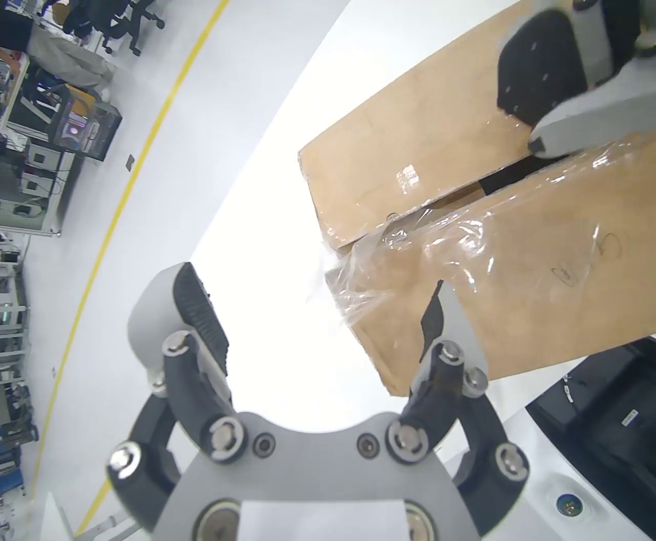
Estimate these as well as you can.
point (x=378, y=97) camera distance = 20.7 cm
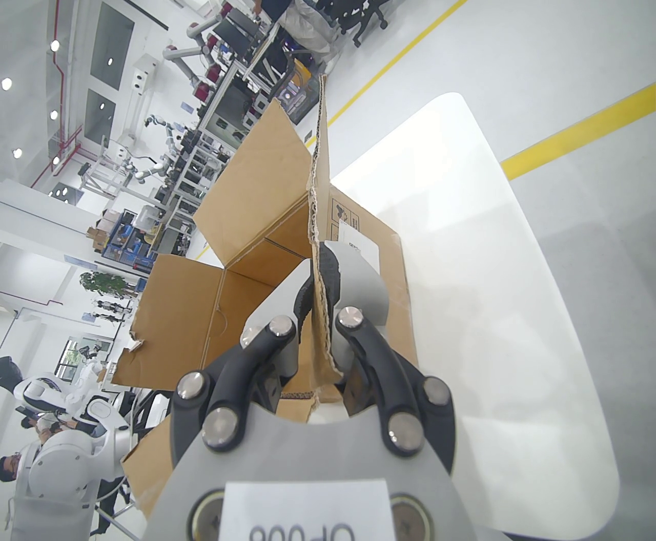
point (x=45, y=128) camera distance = 424.1 cm
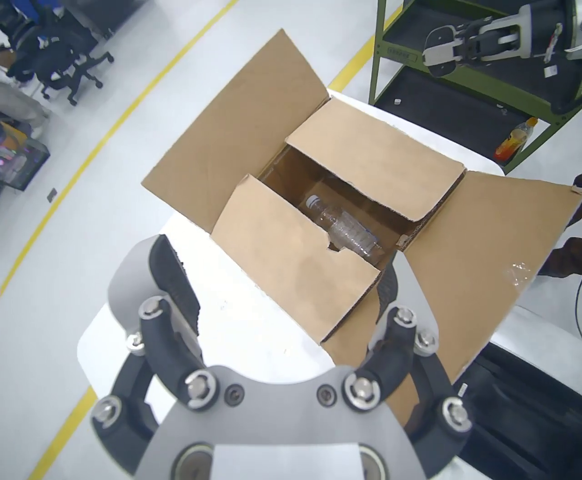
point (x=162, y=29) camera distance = 191.5 cm
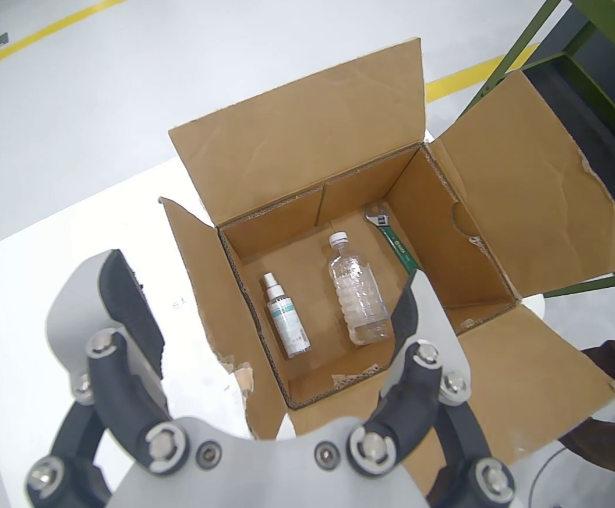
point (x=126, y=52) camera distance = 133.2 cm
